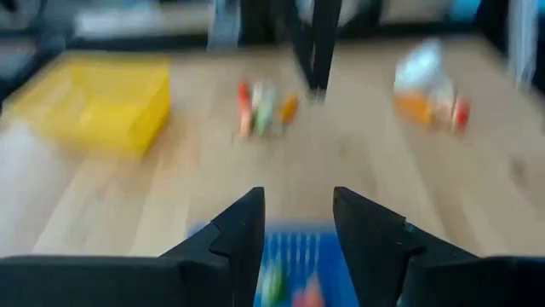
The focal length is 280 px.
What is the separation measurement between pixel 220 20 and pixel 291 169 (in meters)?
0.355

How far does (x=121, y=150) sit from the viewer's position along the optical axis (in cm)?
31.3

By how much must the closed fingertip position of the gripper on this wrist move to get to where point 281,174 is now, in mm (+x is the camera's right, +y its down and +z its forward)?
(-3, 0, 187)

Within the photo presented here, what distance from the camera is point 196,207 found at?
0.898 ft

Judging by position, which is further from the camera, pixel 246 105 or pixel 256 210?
pixel 246 105

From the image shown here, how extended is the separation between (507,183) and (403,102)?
14.3cm

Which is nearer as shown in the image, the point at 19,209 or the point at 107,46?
the point at 19,209

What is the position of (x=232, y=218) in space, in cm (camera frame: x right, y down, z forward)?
(-1.2, 1.7, 7.8)

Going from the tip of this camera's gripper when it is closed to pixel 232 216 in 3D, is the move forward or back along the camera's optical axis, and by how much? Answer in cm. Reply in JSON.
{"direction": "back", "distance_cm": 3.0}

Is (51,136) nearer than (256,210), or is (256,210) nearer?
(256,210)

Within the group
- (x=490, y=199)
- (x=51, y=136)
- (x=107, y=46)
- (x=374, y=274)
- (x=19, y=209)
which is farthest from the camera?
(x=107, y=46)

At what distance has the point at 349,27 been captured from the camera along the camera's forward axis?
452 mm

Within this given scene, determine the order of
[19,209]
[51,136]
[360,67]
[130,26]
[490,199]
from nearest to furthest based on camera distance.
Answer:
[490,199] < [19,209] < [51,136] < [360,67] < [130,26]

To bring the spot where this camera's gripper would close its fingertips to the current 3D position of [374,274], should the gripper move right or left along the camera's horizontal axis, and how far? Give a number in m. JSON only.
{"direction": "right", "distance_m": 0.017}

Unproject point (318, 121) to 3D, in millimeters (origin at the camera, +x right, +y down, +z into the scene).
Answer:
(55, -44, 349)

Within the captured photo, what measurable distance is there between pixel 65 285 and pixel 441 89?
15.35 inches

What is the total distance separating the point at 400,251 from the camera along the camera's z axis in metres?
0.062

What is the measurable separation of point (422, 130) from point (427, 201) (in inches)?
4.06

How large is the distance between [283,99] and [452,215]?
0.239 metres

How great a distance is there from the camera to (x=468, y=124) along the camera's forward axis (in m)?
0.332

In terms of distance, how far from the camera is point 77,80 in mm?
372

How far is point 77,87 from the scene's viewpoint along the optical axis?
0.376 meters

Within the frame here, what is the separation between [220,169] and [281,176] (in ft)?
0.226

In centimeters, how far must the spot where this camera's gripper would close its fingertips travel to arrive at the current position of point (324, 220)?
15.7

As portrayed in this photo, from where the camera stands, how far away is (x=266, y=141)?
0.330 metres

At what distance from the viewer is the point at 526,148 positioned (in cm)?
30.0

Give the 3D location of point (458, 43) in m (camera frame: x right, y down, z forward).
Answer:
(0.307, -0.188, 0.456)
